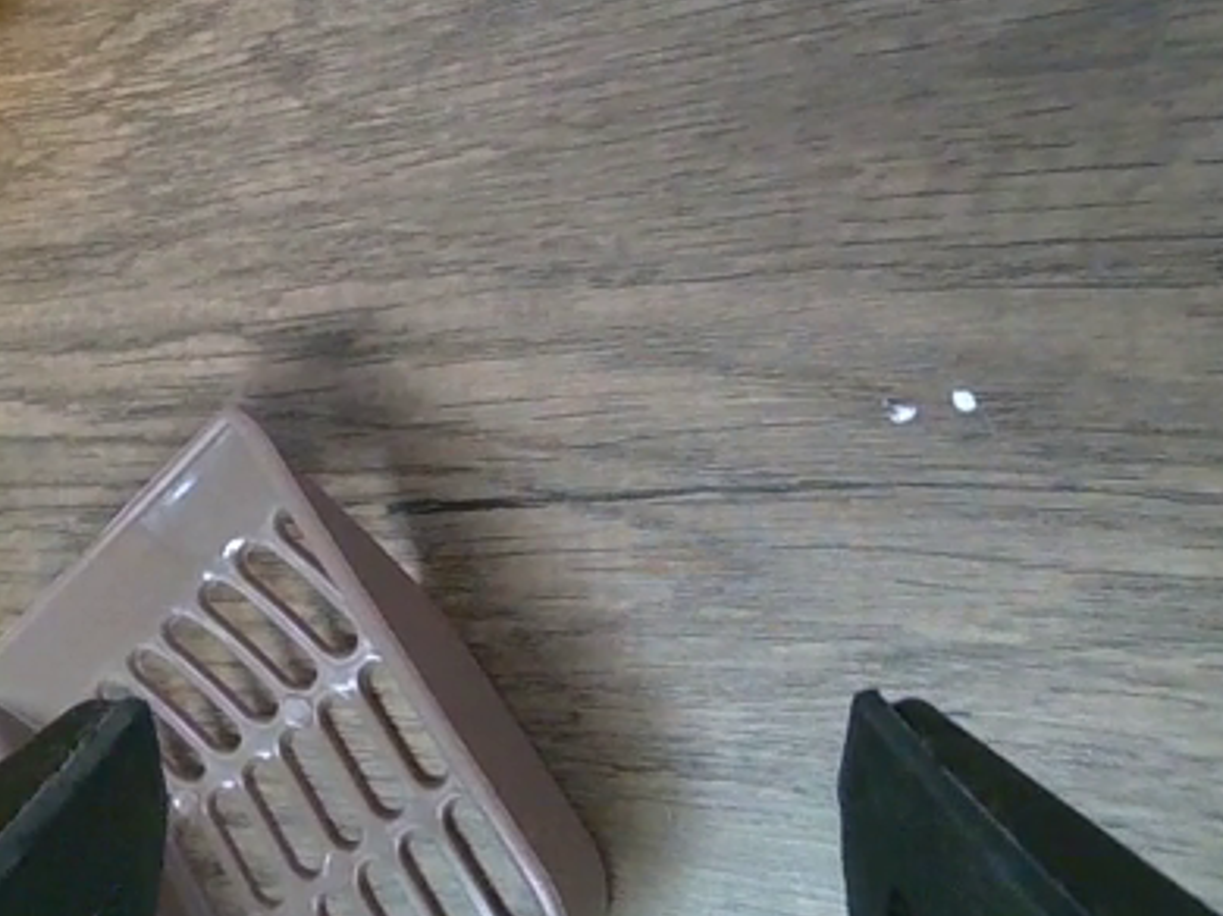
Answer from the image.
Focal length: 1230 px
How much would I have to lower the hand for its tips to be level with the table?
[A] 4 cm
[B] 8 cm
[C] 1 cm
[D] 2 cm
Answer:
[B]
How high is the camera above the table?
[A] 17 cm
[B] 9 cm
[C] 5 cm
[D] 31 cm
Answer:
[A]
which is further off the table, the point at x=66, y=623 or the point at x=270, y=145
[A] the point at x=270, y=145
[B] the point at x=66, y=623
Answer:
[B]
